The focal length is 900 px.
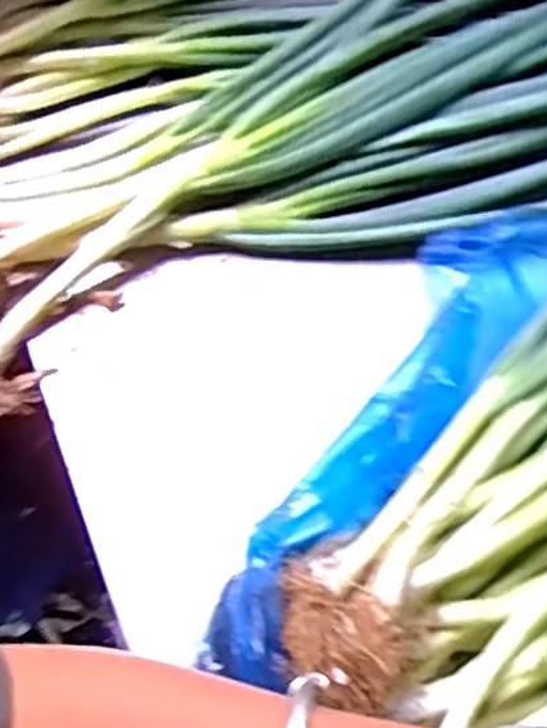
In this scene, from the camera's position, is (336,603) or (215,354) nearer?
(336,603)

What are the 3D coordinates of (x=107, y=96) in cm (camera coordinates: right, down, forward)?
(-13.2, -21.2, 74.9)

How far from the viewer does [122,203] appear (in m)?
0.681

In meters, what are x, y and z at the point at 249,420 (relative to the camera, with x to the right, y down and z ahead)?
(-0.019, 0.046, 0.726)

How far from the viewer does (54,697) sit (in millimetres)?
327

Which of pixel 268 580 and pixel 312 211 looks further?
pixel 312 211

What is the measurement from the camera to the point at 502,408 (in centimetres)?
56.9

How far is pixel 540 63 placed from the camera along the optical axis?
2.414ft

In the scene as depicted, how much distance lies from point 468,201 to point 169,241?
233mm

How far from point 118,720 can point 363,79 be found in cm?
53.9

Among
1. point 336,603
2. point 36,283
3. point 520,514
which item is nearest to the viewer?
point 336,603

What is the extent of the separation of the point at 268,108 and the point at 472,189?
0.553 feet

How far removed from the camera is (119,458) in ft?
2.323

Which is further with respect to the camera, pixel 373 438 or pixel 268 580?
pixel 373 438

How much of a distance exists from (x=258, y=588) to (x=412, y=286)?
1.040ft

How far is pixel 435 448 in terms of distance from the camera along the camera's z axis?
21.90 inches

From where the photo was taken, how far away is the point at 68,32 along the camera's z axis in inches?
28.74

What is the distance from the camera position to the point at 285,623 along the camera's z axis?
1.570ft

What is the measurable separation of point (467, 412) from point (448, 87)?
286mm

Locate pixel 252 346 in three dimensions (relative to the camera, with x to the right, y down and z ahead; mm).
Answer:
(-17, -12, 717)

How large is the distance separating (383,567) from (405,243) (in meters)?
0.304

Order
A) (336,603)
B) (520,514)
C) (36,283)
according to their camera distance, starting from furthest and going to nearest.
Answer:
(36,283), (520,514), (336,603)

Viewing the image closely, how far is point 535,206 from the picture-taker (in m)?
0.705
